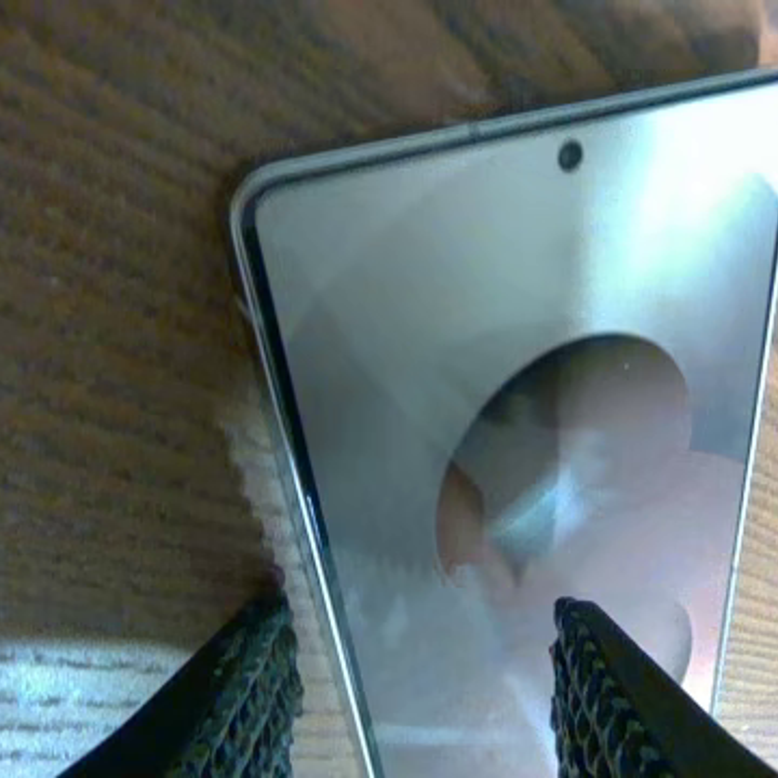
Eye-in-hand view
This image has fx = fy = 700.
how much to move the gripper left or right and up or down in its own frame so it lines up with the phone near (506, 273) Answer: right: 0.3 inches and up: 1.9 inches
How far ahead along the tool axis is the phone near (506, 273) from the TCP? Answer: approx. 0.4 inches
